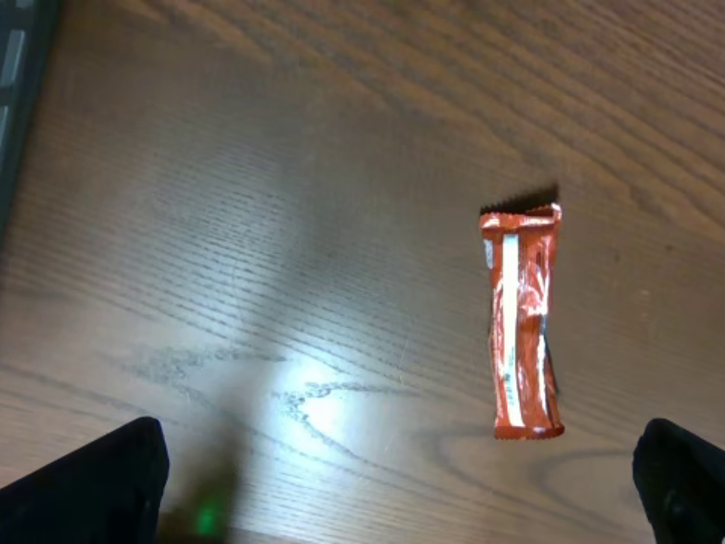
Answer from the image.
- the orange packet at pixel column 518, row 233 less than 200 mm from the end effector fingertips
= No
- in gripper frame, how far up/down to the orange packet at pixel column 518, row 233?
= 43 mm down
